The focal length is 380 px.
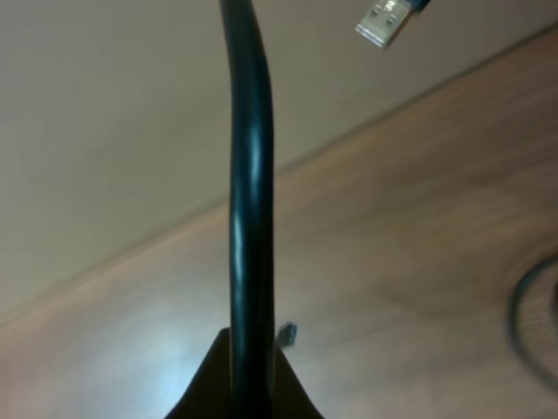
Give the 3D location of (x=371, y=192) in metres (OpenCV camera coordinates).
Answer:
(0.108, -0.020, 0.457)

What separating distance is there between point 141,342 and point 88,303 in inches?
5.57

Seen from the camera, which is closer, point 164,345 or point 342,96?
point 342,96

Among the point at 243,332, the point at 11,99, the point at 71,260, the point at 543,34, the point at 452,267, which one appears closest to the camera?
the point at 243,332

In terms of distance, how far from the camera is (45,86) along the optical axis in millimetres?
312

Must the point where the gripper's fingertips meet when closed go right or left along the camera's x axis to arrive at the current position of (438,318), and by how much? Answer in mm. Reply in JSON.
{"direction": "right", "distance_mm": 166}

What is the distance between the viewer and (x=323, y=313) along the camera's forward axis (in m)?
0.436

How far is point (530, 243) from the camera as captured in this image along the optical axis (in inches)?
14.77

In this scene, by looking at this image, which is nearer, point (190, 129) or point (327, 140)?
point (190, 129)

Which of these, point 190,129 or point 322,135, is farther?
point 322,135

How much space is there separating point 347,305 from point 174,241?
276 mm

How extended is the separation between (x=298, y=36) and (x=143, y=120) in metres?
0.173

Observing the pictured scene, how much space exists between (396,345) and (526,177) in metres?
0.212

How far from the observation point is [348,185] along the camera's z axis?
1.551 feet

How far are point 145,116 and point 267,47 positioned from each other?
0.140m

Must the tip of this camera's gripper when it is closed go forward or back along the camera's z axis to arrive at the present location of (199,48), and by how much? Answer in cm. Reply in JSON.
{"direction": "forward", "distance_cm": 23.0}

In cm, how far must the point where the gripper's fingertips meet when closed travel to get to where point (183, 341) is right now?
45.0

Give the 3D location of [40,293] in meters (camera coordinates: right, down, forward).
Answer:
(-0.441, 0.156, 0.658)

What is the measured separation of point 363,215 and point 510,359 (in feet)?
0.637

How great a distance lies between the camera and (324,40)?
35.7 centimetres

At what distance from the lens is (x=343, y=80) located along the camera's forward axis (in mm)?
412

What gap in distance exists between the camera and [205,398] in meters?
0.060

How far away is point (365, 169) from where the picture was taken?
47.0 cm

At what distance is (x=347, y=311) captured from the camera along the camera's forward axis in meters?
0.425

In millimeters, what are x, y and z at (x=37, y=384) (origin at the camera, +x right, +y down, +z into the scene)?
(-404, 293, 595)

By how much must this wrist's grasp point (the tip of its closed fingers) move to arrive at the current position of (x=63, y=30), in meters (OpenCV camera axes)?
(-0.158, -0.173, 0.182)

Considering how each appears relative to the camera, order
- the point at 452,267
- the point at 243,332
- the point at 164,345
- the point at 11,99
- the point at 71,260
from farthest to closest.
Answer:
the point at 71,260 → the point at 164,345 → the point at 452,267 → the point at 11,99 → the point at 243,332
